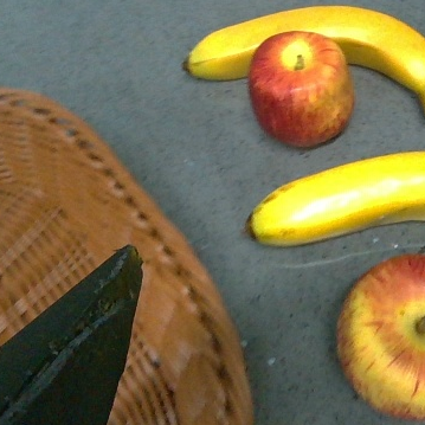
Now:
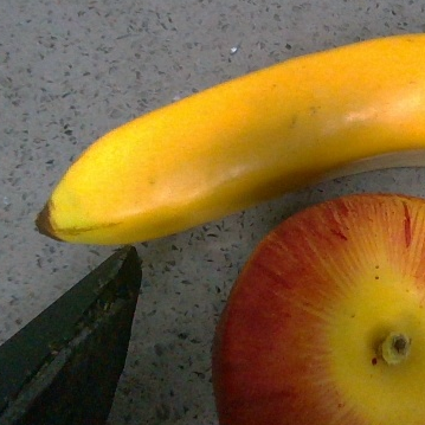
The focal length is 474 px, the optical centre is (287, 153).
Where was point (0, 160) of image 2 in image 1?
[160, 60]
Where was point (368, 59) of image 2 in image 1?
[304, 15]
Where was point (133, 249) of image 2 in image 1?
on the gripper
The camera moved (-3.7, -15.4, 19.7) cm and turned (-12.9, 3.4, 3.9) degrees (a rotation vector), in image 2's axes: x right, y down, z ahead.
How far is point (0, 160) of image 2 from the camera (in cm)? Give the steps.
In image 1: (160, 60)
Lens distortion: small
Without the rotation = (160, 60) rotated by (12.9, -3.4, -3.9) degrees = (108, -50)
Parallax in y = -50 - 160 = -210 px
Pixels from centre = -50 - 153 = -203 px
Depth = (focal length * move down - pixels from centre * move ahead) / parallax = (474 * (-15.4) - (-203) * 19.7) / (-210) = (-7299.6 - (-3999.1)) / (-210) = -3300.5 / (-210) = 15.7 cm
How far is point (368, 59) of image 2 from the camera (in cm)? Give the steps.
In image 1: (304, 15)
Lens distortion: small
Without the rotation = (304, 15) rotated by (12.9, -3.4, -3.9) degrees = (262, -111)
Parallax in y = -111 - 59 = -170 px
Pixels from centre = -111 - 153 = -264 px
Depth = (focal length * move down - pixels from centre * move ahead) / parallax = (474 * (-15.4) - (-264) * 19.7) / (-170) = (-7299.6 - (-5200.8)) / (-170) = -2098.8 / (-170) = 12.3 cm
